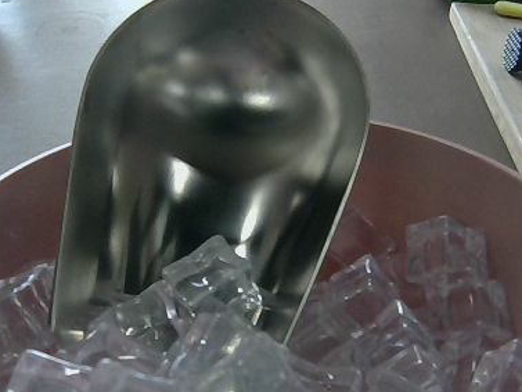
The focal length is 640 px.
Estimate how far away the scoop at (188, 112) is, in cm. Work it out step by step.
True span ~ 10.0 cm
Edges: (81, 98), (364, 137)
Span in pixels = sqrt((364 - 81)**2 + (137 - 98)**2) = 286 px
Depth = focal length * true span / span in pixels = 640 * 10.0 / 286 = 22.4 cm
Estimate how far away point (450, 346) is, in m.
0.227
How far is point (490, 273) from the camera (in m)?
0.243
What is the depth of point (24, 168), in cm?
23.7
